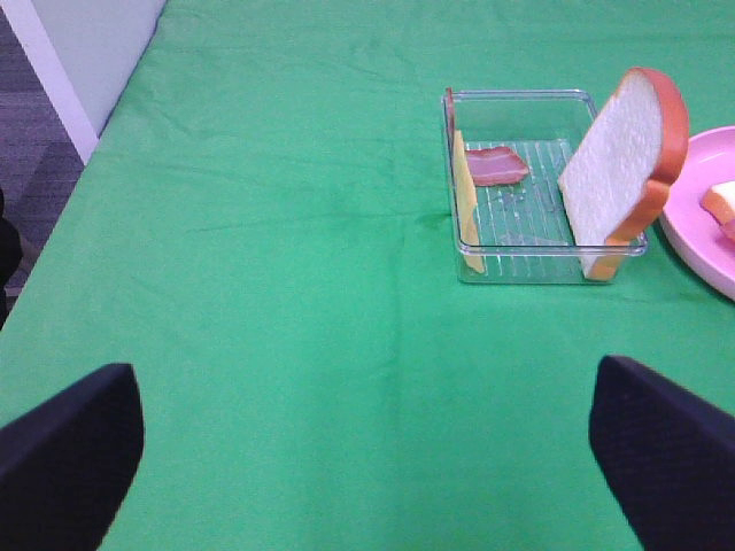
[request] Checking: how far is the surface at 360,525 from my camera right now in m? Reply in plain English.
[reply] The camera sees the surface at 360,525 at a depth of 0.332 m.
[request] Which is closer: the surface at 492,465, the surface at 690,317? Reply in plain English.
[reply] Between the surface at 492,465 and the surface at 690,317, the one that comes first in depth is the surface at 492,465.
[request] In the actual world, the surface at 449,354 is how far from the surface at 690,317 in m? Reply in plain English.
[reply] Going straight from the surface at 449,354 to the surface at 690,317 covers 0.180 m.
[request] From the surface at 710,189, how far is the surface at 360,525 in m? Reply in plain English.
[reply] Measured point to point, the surface at 710,189 and the surface at 360,525 are 0.379 m apart.
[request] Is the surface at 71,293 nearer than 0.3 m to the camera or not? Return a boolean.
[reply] False
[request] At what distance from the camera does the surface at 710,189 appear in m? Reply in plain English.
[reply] In camera coordinates, the surface at 710,189 has a depth of 0.469 m.
